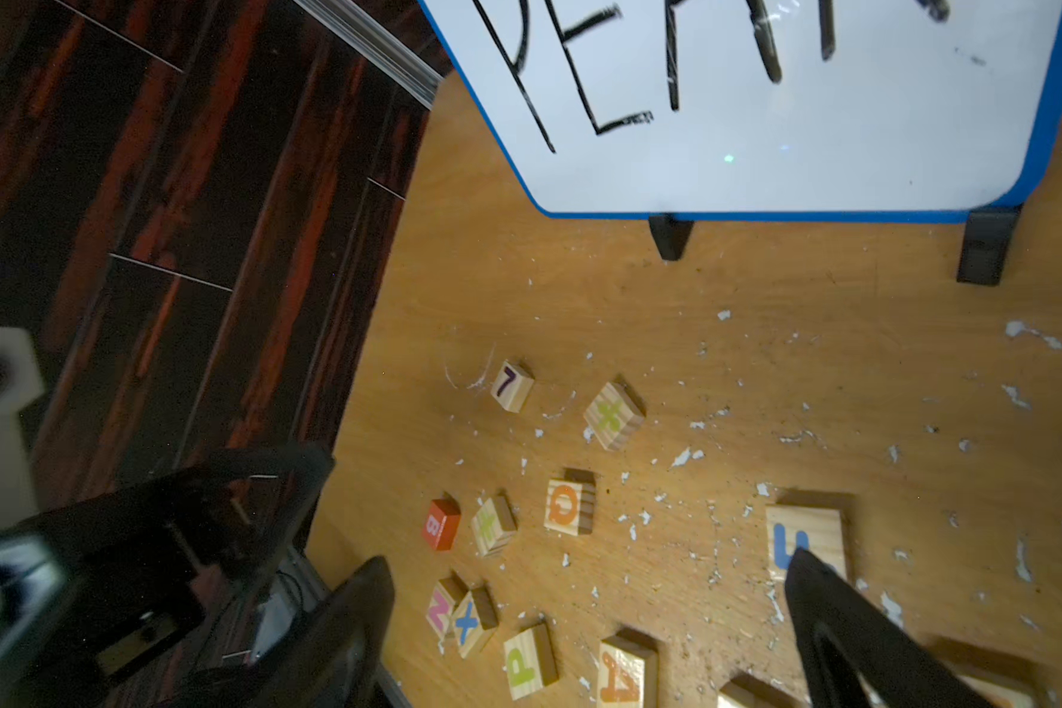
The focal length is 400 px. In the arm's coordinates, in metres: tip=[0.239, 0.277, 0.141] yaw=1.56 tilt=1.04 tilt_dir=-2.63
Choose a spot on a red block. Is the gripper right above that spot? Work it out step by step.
Red block: at (444, 517)
Where the gripper would land: (761, 550)
Gap right in the image ≈ -0.245 m
Gap up in the image ≈ 0.013 m
Image right, in the arm's axes = (cos(yaw), sin(yaw)) = (cos(1.56), sin(1.56)) = (0.011, 1.000)
Image up, in the arm's axes = (-sin(yaw), cos(yaw)) = (-1.000, 0.011)
Move = gap right × image right + gap up × image up = -0.245 × (0.011, 1.000) + 0.013 × (-1.000, 0.011) = (-0.016, -0.245) m
Goal = tip + move = (0.239, 0.277) + (-0.016, -0.245) = (0.223, 0.032) m
Length of the move = √((-0.016)² + (-0.245)²) = 0.246 m
Lined up (within 0.02 m)? 0.246 ≥ 0.02, so no
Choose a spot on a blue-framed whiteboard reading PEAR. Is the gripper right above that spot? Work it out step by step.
Blue-framed whiteboard reading PEAR: at (727, 103)
Where the gripper would land: (761, 550)
Gap right in the image ≈ 0.033 m (as if seen from straight overhead; perspective puts the point's pixel left of the landing spot)
Gap up in the image ≈ 0.190 m
Image right, in the arm's axes = (cos(yaw), sin(yaw)) = (cos(1.56), sin(1.56)) = (0.011, 1.000)
Image up, in the arm's axes = (-sin(yaw), cos(yaw)) = (-1.000, 0.011)
Move = gap right × image right + gap up × image up = 0.033 × (0.011, 1.000) + 0.190 × (-1.000, 0.011) = (-0.190, 0.035) m
Goal = tip + move = (0.239, 0.277) + (-0.190, 0.035) = (0.049, 0.312) m
Length of the move = √((-0.190)² + 0.035²) = 0.193 m
Lined up (within 0.02 m)? 0.193 ≥ 0.02, so no
